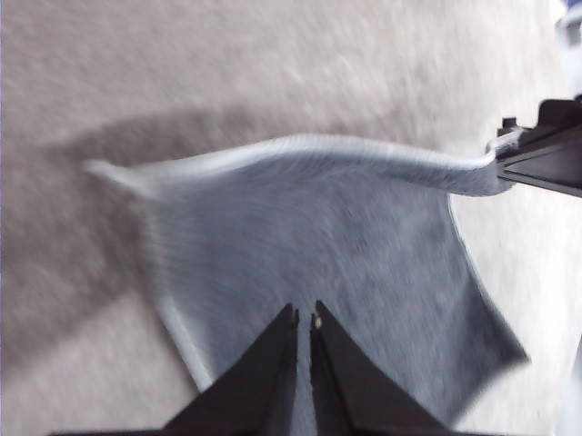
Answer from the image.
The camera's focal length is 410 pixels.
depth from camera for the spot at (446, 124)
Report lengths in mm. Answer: about 312 millimeters
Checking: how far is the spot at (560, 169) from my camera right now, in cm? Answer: about 22.2 centimeters
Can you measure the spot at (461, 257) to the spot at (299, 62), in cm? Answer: about 19.0 centimeters
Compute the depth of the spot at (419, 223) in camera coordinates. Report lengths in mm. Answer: about 268 millimeters
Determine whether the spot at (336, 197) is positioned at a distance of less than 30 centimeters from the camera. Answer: yes
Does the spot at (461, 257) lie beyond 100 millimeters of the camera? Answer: yes
